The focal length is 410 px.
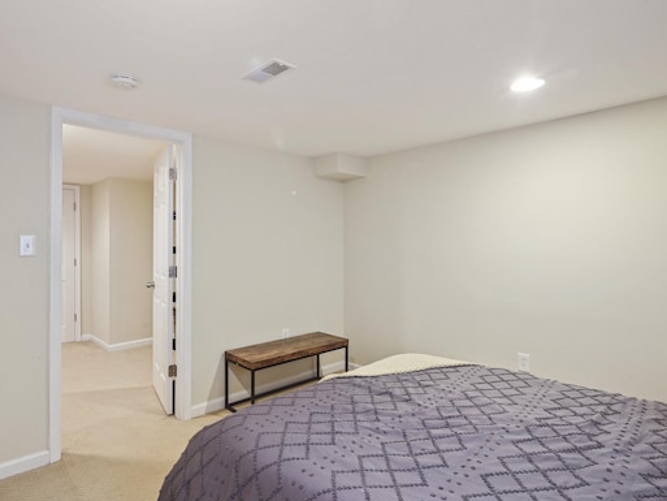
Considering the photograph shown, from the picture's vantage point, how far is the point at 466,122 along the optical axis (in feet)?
9.50

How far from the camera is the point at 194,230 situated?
121 inches

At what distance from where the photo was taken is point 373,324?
3.97m

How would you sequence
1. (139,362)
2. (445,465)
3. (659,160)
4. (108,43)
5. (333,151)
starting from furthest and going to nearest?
(139,362) > (333,151) > (659,160) > (108,43) > (445,465)

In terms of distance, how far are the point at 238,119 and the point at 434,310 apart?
220 centimetres

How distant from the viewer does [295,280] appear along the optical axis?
3.81 m

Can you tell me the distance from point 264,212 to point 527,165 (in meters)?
2.08

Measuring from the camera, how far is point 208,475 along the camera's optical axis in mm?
1423

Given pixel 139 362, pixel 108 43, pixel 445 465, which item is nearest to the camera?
pixel 445 465

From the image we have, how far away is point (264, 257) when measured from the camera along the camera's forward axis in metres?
3.55

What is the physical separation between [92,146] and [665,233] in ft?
14.0

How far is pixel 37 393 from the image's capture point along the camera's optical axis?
233 cm

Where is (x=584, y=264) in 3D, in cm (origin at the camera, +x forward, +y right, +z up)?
(276, 163, -9)

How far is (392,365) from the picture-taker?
7.91 ft

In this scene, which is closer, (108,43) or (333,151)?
(108,43)

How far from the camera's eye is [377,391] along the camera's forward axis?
1979 millimetres

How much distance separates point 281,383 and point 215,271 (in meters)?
1.25

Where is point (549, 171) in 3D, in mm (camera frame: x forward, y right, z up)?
(2902, 1480, 545)

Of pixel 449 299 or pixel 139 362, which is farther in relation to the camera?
pixel 139 362

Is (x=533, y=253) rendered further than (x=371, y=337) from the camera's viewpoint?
No

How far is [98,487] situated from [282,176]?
8.63 ft

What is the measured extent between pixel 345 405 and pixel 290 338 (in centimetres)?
196

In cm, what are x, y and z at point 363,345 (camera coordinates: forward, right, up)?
(407, 29, -95)
